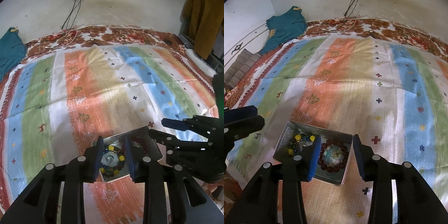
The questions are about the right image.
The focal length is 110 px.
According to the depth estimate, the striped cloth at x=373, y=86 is 29.8 cm from the camera.
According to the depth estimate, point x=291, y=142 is 22.4 cm from the camera.
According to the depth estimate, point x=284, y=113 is 28.7 cm from the camera.
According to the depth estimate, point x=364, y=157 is 7.9 cm from the camera.
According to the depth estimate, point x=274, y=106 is 30.9 cm from the camera.
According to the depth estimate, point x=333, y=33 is 57.1 cm from the camera.
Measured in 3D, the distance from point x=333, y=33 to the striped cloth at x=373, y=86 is 54.2 cm.
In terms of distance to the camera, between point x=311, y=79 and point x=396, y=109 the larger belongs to point x=311, y=79.
